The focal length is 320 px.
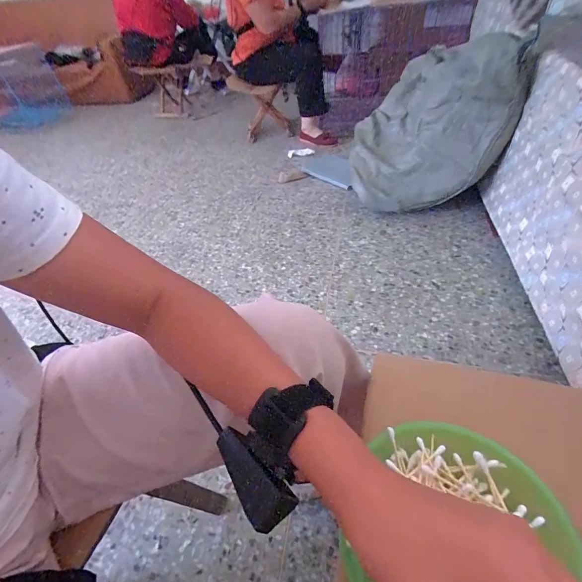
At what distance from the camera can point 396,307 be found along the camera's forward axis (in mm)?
1031

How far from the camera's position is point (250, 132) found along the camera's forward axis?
1914mm

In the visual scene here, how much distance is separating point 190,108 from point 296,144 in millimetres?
1095

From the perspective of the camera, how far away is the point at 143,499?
70.2 cm

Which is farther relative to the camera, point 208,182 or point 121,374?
point 208,182

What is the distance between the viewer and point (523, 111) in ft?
3.382

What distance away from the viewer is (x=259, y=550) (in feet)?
2.063

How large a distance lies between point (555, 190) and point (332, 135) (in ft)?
4.718

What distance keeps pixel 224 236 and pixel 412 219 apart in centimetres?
77.9

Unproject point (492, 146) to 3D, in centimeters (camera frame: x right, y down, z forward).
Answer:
(70.2, -50.5, 113.2)

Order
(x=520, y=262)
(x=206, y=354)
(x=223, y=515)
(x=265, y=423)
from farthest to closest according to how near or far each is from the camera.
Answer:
(x=520, y=262)
(x=223, y=515)
(x=206, y=354)
(x=265, y=423)

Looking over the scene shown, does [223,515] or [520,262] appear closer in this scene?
[223,515]

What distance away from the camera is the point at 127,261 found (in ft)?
0.897

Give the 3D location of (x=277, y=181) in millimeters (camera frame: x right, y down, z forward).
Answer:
(-69, -554, 1634)

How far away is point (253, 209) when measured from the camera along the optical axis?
146.9 centimetres

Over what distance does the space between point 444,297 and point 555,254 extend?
0.994 feet

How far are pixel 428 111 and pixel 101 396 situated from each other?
4.672ft

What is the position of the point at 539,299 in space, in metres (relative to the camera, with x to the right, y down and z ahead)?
(0.665, 0.023, 0.870)

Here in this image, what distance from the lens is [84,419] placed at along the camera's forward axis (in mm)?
341

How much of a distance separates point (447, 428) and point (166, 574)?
0.643m

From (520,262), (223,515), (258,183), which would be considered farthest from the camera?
(258,183)

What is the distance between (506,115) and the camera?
3.520ft

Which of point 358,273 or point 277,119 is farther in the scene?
point 277,119
